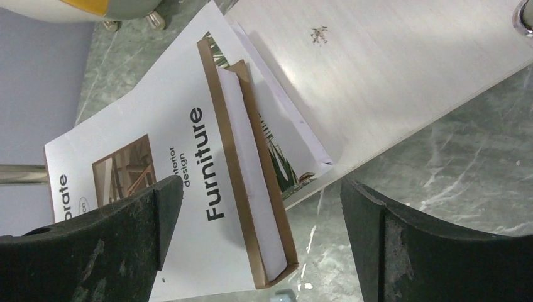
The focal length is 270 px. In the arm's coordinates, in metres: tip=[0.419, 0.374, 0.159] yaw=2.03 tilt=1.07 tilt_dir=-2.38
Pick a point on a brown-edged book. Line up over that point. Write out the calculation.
Brown-edged book: at (251, 182)
Spot straight below the gripper: (293, 184)
Error right in the picture ≈ -0.013 m
Error up in the picture ≈ 0.001 m
Picture right, in the arm's axes = (cos(yaw), sin(yaw)) = (cos(2.03), sin(2.03)) = (-0.443, 0.896)
Picture up, in the arm's axes = (-sin(yaw), cos(yaw)) = (-0.896, -0.443)
Move = error right × picture right + error up × picture up = -0.013 × (-0.443, 0.896) + 0.001 × (-0.896, -0.443) = (0.005, -0.012) m
Target = tip + move = (0.419, 0.374) + (0.005, -0.012) = (0.424, 0.362) m
Distance to move = √(0.005² + (-0.012)²) = 0.013 m
Already lined up (within 0.02 m)? 0.013 < 0.02, so yes
